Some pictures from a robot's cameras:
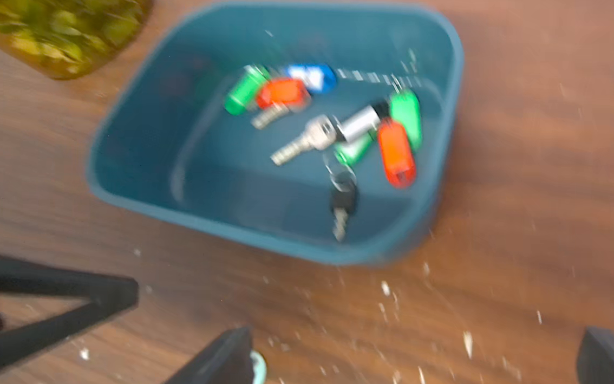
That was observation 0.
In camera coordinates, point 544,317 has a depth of 19 centimetres.
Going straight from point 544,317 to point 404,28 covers 20 centimetres.
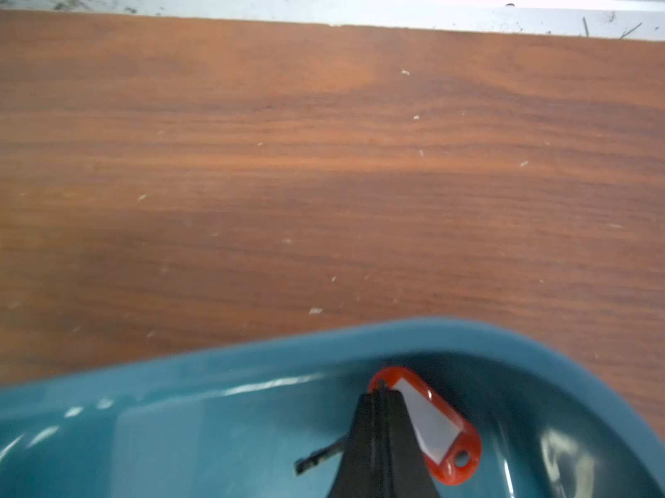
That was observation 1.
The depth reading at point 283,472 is 12 centimetres.
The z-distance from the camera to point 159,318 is 14 centimetres.
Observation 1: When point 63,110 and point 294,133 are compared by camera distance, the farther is point 63,110.
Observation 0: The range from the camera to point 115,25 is 47 centimetres.
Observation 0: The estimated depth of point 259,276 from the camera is 28 centimetres.
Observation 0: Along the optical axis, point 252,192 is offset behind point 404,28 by 7 centimetres.
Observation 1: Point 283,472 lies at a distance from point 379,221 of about 11 centimetres.
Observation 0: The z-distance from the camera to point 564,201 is 21 centimetres.
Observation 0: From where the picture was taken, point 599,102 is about 22 centimetres away.
